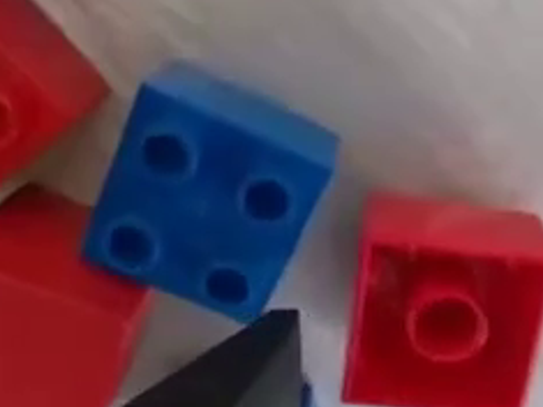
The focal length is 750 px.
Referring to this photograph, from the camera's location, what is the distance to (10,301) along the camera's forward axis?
0.404 ft

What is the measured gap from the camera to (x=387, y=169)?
5.45 inches

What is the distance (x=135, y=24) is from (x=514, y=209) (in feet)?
0.249

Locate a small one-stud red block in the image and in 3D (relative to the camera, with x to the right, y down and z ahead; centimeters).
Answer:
(447, 308), at (2.9, 1.7, 12.1)

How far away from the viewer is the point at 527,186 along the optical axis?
136 millimetres

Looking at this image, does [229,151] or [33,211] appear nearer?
[229,151]

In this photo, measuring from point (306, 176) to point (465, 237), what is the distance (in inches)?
1.09

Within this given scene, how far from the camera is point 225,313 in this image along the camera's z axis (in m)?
0.125

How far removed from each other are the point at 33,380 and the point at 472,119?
0.086 meters

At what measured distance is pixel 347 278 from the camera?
148 mm

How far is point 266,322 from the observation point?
97 mm

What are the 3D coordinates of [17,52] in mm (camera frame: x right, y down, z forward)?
(-37, -22, 119)

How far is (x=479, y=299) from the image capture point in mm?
118

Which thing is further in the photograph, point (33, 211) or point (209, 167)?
point (33, 211)

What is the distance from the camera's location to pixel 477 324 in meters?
0.118

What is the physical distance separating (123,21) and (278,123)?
0.033 meters

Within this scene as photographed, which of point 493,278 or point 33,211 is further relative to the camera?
point 33,211

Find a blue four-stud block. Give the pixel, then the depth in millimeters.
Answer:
(211,195), 121 millimeters

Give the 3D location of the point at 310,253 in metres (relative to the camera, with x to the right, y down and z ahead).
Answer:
(0.008, 0.010, 0.147)
